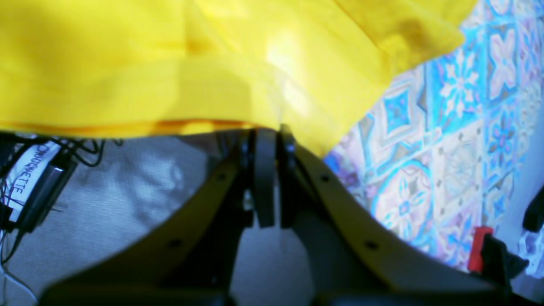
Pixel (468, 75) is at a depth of 23.7 cm.
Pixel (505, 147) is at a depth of 30.3 cm.
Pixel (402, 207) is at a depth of 22.0 cm.
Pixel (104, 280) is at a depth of 4.5 cm.
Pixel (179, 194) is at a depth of 83.5 cm.
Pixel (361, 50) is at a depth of 15.7 cm.
